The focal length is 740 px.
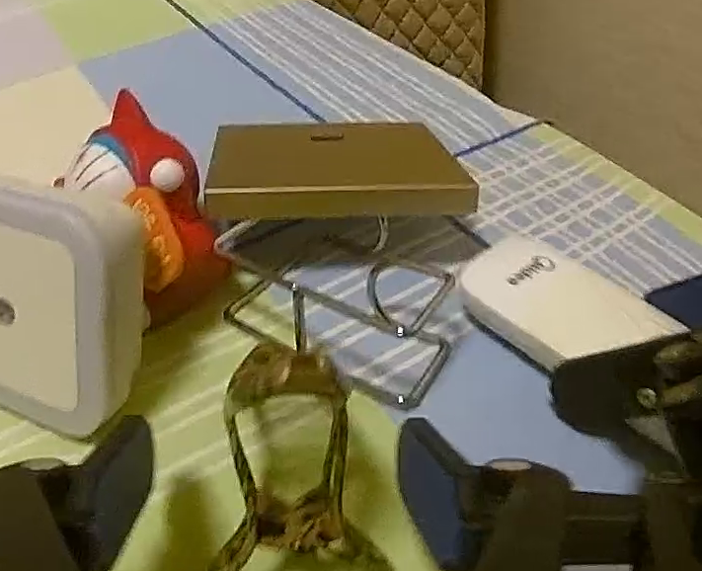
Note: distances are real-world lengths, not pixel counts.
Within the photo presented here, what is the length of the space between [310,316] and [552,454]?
87 mm

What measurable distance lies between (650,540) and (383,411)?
0.131 meters

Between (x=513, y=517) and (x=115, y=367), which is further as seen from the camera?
(x=115, y=367)

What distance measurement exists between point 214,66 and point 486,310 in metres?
0.211

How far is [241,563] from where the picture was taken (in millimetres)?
166

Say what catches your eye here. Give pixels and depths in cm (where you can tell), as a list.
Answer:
- remote (555, 296): 21.8 cm
- flat gold box (338, 168): 24.6 cm
- red cat figurine (150, 188): 20.9 cm
- white square night light (22, 296): 17.7 cm
- wire stand (351, 308)

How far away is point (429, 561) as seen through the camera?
0.173 meters

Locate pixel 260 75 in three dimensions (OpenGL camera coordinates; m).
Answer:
(-0.044, 0.103, -0.351)

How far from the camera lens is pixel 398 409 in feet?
0.683

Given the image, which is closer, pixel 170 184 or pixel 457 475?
pixel 457 475

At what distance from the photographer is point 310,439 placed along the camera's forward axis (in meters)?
0.199

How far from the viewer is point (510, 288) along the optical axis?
0.222 meters

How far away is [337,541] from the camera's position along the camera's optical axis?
0.172m

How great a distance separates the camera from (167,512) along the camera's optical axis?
179mm

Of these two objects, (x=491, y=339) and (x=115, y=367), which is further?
(x=491, y=339)

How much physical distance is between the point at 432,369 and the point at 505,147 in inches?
5.29

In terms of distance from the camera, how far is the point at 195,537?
174 mm

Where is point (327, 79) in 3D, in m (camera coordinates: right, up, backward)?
(-0.011, 0.100, -0.351)
